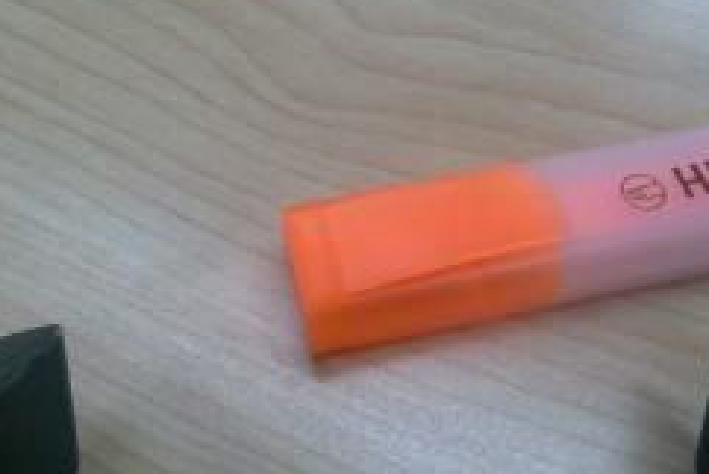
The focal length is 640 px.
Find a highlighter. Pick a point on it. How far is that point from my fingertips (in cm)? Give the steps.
Where the fingertips would meet: at (379, 348), depth ≈ 11.2 cm
Highlighter: at (448, 251), depth ≈ 9.6 cm
Ahead = object depth - fingertip depth = 9.6 - 11.2 = -1.6 cm
Right of the fingertips ≈ 0.9 cm
Down from the fingertips ≈ -1.5 cm
Straight-line distance = sqrt(ahead^2 + right^2 + down^2) = sqrt((-1.6)^2 + 0.9^2 + (-1.5)^2) = 2.4 cm
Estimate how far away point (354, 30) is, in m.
0.137
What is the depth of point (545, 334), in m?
0.105
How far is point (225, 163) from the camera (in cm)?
12.1
